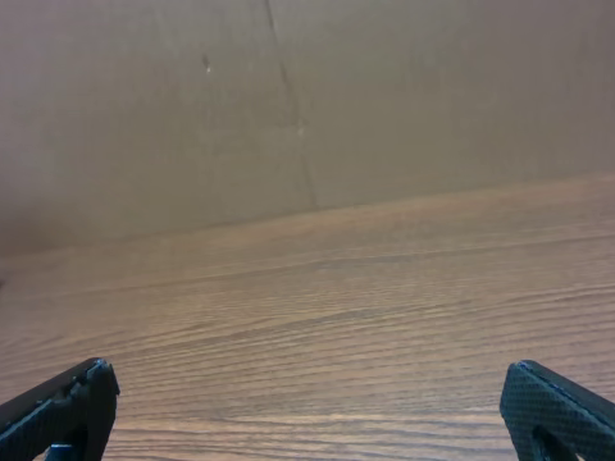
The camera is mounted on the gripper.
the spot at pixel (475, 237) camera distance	48.4 cm
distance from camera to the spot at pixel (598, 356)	30.0 cm
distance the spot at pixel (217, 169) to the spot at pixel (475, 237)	38.3 cm
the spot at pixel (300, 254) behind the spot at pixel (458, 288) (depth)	13.0 cm
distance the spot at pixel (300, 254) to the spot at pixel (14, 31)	50.5 cm
